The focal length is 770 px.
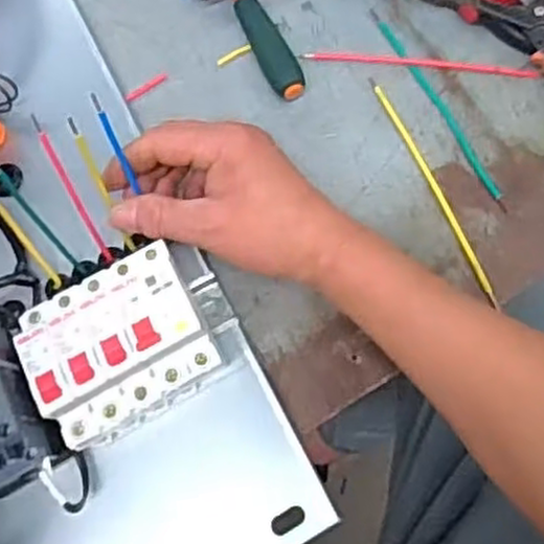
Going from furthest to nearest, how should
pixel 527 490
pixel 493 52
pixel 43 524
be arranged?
pixel 493 52 → pixel 43 524 → pixel 527 490

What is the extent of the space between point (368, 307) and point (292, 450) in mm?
95

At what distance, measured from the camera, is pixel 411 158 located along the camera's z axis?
0.504m

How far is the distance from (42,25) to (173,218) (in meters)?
0.223

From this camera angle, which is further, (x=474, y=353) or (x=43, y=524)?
(x=43, y=524)

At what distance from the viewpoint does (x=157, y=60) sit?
1.756 ft

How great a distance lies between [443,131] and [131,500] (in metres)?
0.295

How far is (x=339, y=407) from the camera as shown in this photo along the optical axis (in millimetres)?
478

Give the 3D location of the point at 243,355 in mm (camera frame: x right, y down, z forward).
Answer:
(-17, 46, 474)

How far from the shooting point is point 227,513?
18.22 inches

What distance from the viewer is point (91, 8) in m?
0.547

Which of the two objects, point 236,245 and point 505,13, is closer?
point 236,245

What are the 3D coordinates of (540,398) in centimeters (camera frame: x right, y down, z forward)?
(13.2, 5.9, 39.5)

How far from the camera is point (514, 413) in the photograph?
0.404m

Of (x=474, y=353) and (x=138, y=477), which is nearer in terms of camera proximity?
(x=474, y=353)

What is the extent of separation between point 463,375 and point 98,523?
0.219 meters

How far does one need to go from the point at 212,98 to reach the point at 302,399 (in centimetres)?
20.6

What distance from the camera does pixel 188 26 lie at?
0.537 m

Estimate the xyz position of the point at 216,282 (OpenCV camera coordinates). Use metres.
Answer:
(-0.034, 0.004, 0.485)

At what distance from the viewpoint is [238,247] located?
43.0 centimetres

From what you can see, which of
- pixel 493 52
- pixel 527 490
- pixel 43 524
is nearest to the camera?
pixel 527 490

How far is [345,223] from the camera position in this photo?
1.446ft

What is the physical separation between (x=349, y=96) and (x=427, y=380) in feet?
0.655
